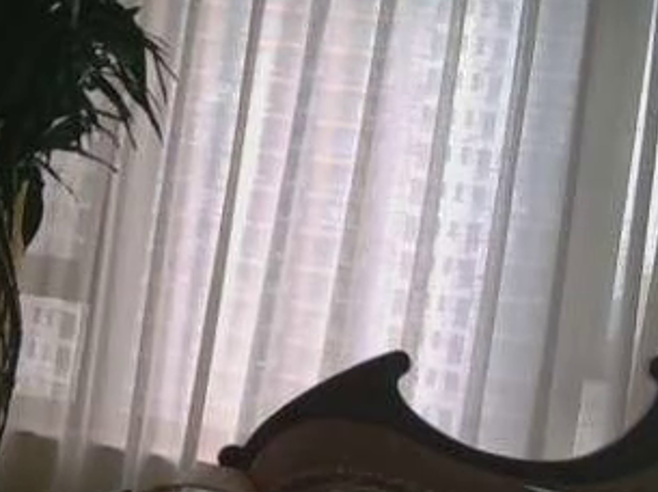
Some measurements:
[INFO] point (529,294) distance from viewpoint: 2.38 m
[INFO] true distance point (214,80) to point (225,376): 0.86 m
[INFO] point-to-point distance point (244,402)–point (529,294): 0.85 m
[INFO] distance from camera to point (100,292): 2.47 m
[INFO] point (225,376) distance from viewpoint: 2.41 m
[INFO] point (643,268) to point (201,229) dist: 1.24 m
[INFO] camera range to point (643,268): 2.38 m
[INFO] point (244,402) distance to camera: 2.40 m
